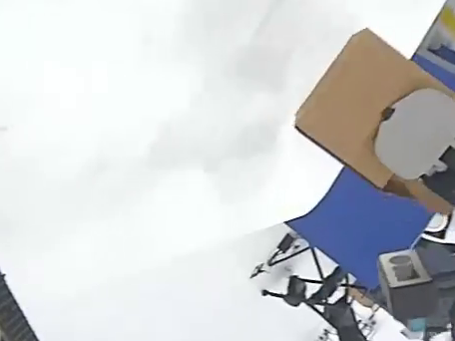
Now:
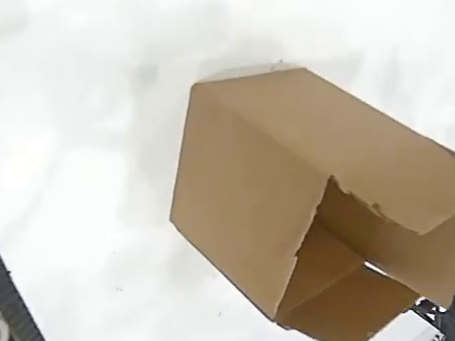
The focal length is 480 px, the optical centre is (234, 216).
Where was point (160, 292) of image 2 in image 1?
[182, 143]
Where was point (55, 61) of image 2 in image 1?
out of view
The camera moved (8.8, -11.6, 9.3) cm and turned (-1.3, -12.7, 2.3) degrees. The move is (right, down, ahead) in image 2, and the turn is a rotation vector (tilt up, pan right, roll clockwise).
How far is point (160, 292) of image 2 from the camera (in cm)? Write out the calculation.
Match in image 1: (182, 143)
Lens distortion: small
Without the rotation = (182, 143) rotated by (1.3, 12.7, -2.3) degrees = (286, 132)
Parallax in y = 132 - 292 = -160 px
Pixels from centre = 132 - 216 = -84 px
Depth = (focal length * move down - pixels from centre * move ahead) / parallax = (480 * (-11.6) - (-84) * 9.3) / (-160) = (-5568 - (-781.2)) / (-160) = -4786.8 / (-160) = 29.9 cm
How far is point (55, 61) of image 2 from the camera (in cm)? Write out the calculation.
Match in image 1: out of view, so can't triangulate
Depth ≈ 16.4 cm
